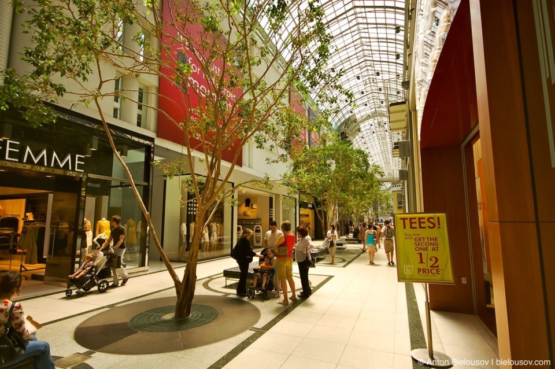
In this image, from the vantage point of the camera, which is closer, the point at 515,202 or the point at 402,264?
the point at 515,202

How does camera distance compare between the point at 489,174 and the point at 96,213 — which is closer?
the point at 489,174

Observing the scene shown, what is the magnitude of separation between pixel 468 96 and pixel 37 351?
464 centimetres

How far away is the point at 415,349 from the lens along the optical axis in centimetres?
339

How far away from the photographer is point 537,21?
1304mm

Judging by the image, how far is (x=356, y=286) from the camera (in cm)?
697

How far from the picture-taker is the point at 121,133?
8.24 metres

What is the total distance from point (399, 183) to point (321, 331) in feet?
175

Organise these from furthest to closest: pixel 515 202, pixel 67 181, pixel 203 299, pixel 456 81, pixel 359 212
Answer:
pixel 359 212 → pixel 67 181 → pixel 203 299 → pixel 456 81 → pixel 515 202

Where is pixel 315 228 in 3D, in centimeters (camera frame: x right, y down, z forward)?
(367, 423, 2819)

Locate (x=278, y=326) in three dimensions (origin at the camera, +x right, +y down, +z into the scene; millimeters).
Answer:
(13, 2050, 4199)

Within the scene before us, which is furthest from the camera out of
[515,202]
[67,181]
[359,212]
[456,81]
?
[359,212]

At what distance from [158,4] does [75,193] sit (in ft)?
21.5

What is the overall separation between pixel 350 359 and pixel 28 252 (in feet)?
33.9

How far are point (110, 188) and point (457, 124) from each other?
28.6 feet

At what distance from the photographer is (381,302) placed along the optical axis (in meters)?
5.51

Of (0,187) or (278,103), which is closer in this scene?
(278,103)

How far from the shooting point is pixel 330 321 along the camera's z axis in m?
4.45

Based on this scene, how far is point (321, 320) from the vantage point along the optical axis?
14.8 ft

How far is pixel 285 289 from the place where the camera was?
5.23 meters

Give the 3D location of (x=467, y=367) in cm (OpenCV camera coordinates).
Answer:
(201, 194, 308)

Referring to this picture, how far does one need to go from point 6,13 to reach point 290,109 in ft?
19.8

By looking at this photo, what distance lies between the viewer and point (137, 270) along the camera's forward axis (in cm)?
835
